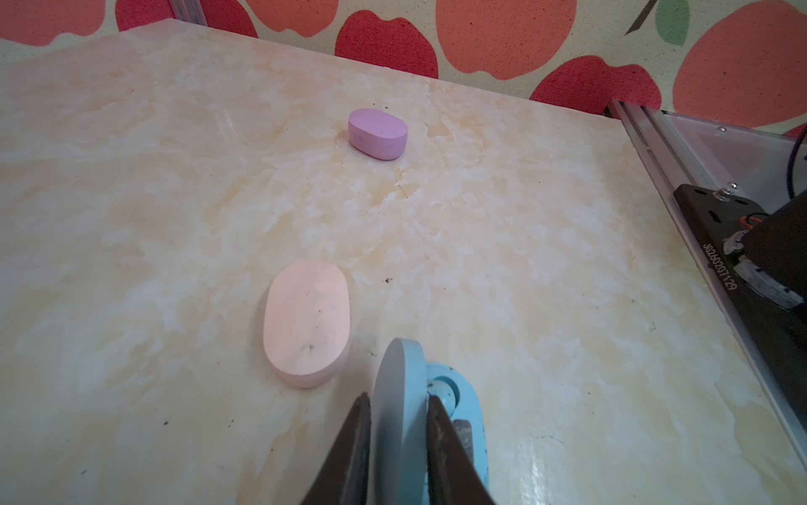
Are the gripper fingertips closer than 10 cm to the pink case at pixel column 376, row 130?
no

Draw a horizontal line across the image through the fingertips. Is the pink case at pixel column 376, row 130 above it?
yes

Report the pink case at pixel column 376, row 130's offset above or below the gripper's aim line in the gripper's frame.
6.1 cm up

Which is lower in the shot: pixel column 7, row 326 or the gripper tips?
the gripper tips

